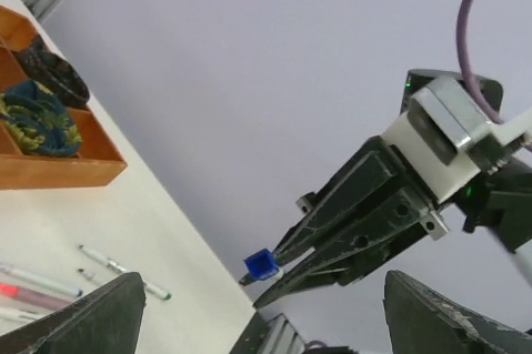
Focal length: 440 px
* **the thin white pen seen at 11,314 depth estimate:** 351 mm.
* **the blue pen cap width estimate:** 14 mm.
